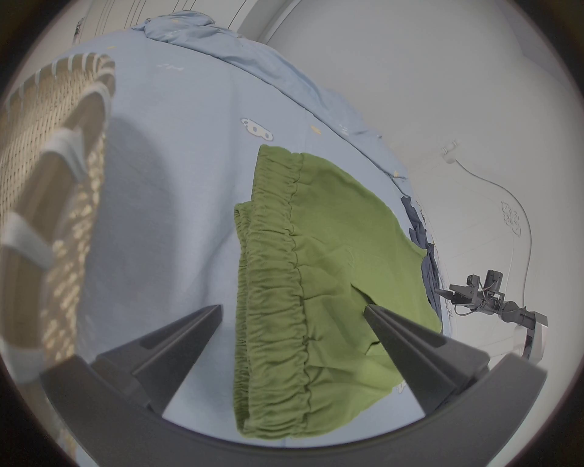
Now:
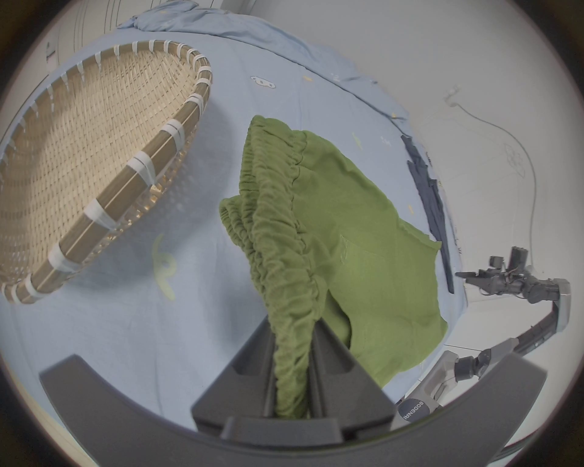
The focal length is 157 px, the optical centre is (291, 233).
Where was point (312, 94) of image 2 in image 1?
[319, 151]
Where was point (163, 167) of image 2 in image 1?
moved
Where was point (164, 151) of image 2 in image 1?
moved
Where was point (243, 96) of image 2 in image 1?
[218, 152]
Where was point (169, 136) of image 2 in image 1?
moved
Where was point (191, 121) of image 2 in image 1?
moved
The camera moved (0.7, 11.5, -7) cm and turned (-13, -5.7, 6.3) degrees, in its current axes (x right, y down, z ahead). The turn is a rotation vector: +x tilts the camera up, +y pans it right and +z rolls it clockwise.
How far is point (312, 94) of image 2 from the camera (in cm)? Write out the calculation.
Match in image 1: (319, 151)
Lens distortion: too large to triangulate
Estimated depth ≈ 29.8 cm
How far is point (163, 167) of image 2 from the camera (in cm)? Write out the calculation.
Match in image 1: it moved, so can't triangulate
Estimated depth ≈ 6.4 cm
